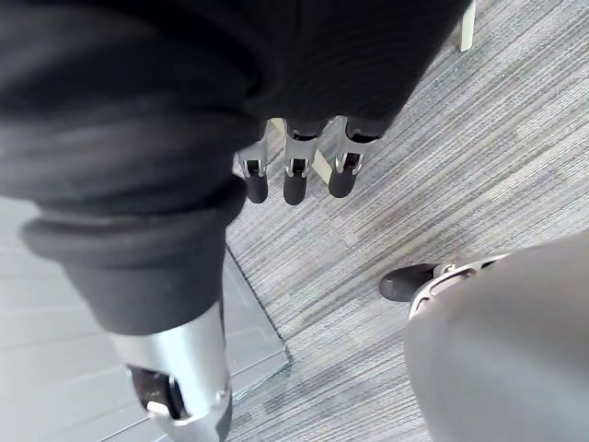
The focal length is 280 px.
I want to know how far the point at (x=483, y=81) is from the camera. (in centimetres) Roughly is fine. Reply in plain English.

The camera is separated from the point at (x=483, y=81) by 50cm.

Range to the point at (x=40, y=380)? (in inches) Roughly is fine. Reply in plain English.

Measured from the camera, the point at (x=40, y=380) is 12in away.

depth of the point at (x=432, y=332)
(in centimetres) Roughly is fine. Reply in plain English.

The point at (x=432, y=332) has a depth from the camera of 18cm.

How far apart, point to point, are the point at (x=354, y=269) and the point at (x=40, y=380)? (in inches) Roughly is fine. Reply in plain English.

The real-world distance between the point at (x=354, y=269) and the point at (x=40, y=380) is approximately 20in.

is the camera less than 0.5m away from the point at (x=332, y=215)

No

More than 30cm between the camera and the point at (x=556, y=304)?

No

